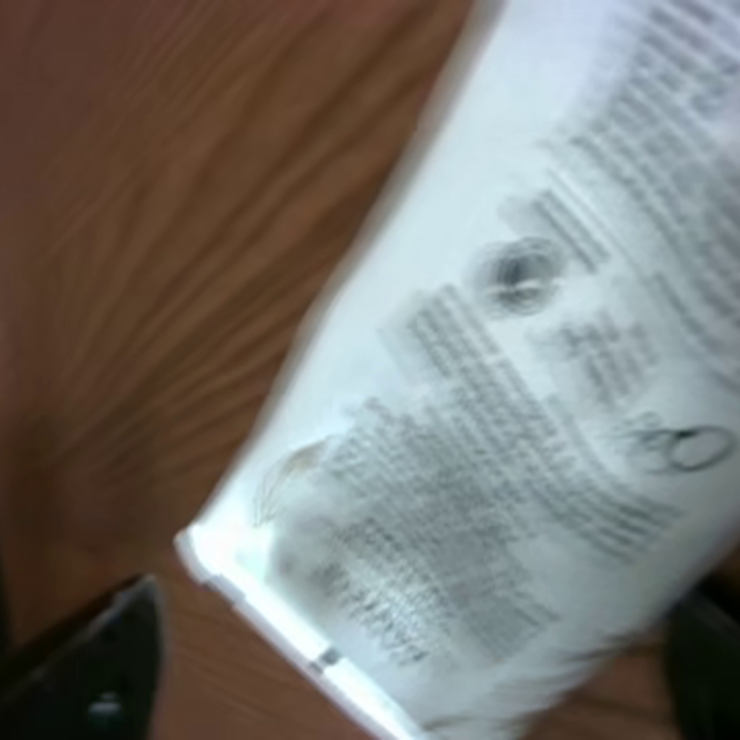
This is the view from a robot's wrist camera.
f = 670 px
<question>In the gripper's camera frame: up or down to point at the white Pantene tube? Answer in a sentence.</question>
<answer>From the wrist cam's viewpoint, getting the tool on the white Pantene tube means going up.</answer>
<question>What's the z-distance of the white Pantene tube from the camera in cm? Answer in a sentence.</question>
<answer>Seen from the camera, the white Pantene tube lies at a depth of 7.8cm.</answer>
<question>Which way should the end effector shift to line up with the white Pantene tube, left or right? Answer in a sentence.</question>
<answer>In the photo, the white Pantene tube is found to the right of the gripper.</answer>
